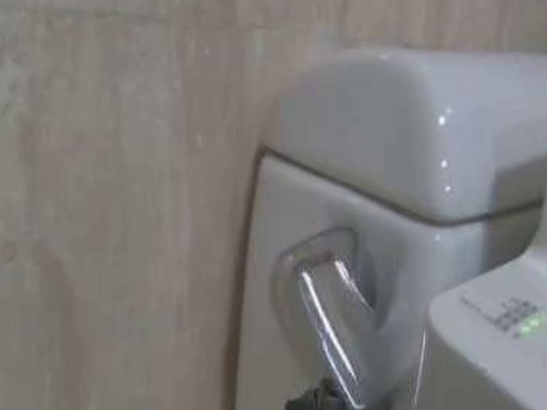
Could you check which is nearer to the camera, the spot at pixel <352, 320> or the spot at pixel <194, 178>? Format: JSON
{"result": "spot at pixel <352, 320>"}

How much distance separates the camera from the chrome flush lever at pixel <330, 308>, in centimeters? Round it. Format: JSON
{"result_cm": 24}

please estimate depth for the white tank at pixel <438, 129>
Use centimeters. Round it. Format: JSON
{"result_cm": 24}

